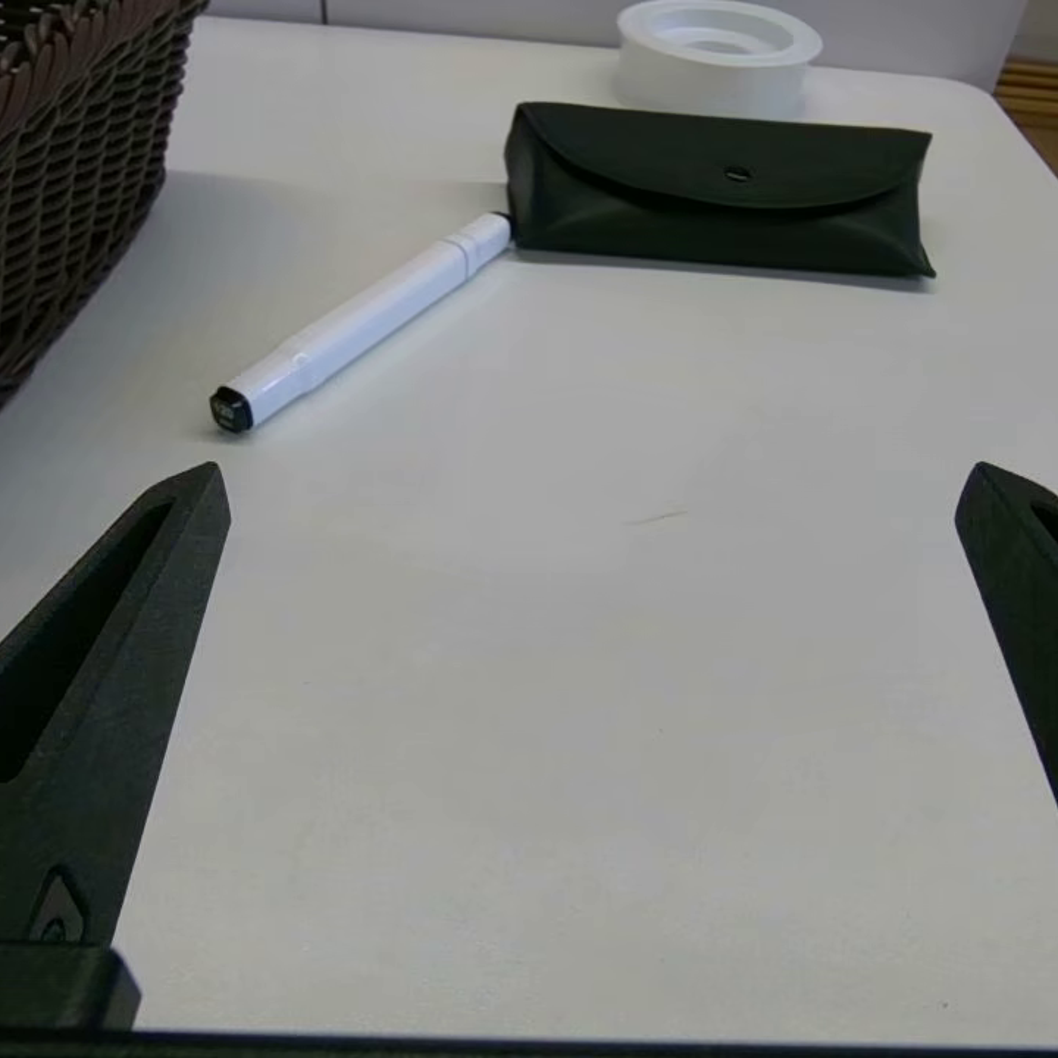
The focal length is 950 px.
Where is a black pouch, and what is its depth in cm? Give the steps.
Pixel: (634, 181)
Edge pixels: (508, 174), (917, 204)
Apparent span = sqrt((917 - 508)^2 + (204 - 174)^2) = 410 px
Physical span ≈ 17.7 cm
Distance from the camera = focal length * physical span / apparent span = 950 * 17.7 / 410 = 41.0 cm
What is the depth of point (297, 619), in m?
0.271
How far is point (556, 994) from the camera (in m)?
0.210
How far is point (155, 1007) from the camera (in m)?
0.204
